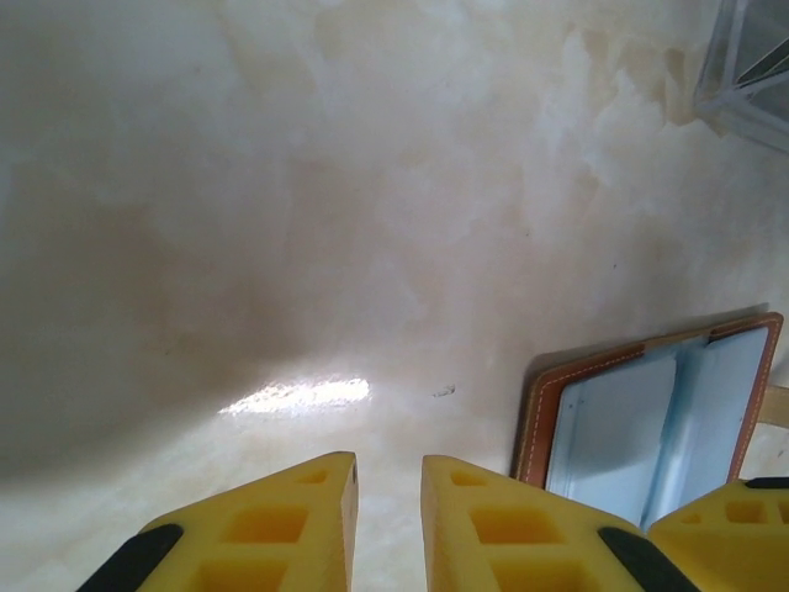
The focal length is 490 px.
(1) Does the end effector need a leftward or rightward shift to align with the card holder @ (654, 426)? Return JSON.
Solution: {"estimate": "right"}
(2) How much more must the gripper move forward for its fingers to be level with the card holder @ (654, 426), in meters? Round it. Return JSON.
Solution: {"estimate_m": 0.08}
